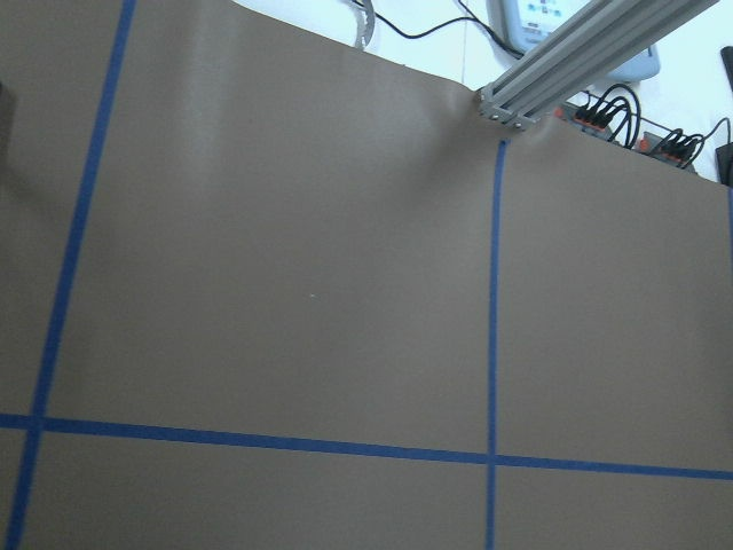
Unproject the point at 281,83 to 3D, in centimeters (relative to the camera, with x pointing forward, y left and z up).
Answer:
(51.6, 8.3, 18.8)

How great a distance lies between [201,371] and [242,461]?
82mm

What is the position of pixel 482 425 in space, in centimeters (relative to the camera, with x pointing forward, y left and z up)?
(53.5, -11.7, -14.9)

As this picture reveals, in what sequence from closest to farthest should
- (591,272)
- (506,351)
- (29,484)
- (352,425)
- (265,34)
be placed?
1. (29,484)
2. (352,425)
3. (265,34)
4. (506,351)
5. (591,272)

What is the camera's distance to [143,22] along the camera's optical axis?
47.4 centimetres

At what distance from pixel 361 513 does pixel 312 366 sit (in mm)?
138

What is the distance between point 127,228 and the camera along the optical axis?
0.440 m

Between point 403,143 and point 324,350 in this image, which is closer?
point 324,350

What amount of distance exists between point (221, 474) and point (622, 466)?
439 mm

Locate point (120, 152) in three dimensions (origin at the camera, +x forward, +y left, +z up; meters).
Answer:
(0.448, 0.207, 0.105)

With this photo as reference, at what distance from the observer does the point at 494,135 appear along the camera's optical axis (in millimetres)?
607

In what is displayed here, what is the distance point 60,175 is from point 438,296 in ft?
1.162

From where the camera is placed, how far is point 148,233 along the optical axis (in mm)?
445

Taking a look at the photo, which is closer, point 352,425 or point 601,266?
point 352,425

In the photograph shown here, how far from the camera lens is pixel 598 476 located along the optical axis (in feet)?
1.903

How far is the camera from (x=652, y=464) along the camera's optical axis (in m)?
0.612

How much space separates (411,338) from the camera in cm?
52.2

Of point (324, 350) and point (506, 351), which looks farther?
point (506, 351)

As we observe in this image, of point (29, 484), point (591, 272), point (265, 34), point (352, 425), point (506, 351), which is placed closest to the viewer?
point (29, 484)

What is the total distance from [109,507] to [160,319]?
0.479ft

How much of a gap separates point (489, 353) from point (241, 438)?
10.35 inches

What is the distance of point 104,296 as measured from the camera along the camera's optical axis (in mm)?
424

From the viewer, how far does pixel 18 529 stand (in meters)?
0.376
